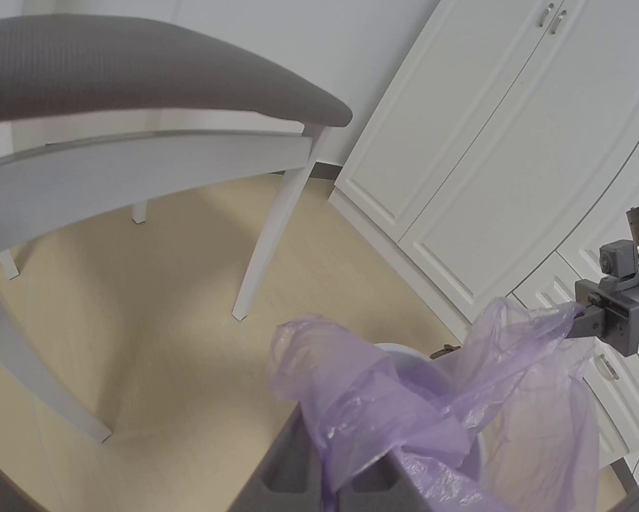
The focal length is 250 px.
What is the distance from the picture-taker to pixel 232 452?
1.038 ft

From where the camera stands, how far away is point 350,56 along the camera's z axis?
0.86m

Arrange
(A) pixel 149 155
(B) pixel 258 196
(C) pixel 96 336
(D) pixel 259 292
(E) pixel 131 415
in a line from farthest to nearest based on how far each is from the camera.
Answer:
(B) pixel 258 196
(D) pixel 259 292
(C) pixel 96 336
(E) pixel 131 415
(A) pixel 149 155

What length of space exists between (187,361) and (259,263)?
21.6 cm

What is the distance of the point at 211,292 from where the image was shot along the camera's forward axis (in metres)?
0.52

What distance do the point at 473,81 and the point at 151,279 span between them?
3.445 feet

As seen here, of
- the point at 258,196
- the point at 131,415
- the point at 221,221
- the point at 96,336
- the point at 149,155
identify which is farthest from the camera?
the point at 258,196

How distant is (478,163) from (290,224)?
0.65m

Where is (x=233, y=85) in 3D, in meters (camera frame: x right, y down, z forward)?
(-0.046, -0.092, 0.118)

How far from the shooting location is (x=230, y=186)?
87.8 cm

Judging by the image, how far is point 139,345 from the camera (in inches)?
14.55

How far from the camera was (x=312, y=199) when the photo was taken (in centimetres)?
108.8

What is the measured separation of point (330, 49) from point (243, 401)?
1.12 meters

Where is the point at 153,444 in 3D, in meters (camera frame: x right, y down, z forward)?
(-0.243, 0.272, 0.273)

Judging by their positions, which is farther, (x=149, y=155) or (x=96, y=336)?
(x=96, y=336)

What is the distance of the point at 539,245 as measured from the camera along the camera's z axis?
0.58m

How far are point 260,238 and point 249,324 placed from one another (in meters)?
0.21

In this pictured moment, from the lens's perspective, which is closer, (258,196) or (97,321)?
(97,321)

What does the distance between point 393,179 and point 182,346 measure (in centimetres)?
84.2

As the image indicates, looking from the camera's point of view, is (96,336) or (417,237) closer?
(96,336)

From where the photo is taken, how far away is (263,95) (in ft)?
0.46

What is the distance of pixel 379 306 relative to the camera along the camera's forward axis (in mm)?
753

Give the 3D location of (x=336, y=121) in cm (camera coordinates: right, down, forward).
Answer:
(1.7, -14.1, 24.8)
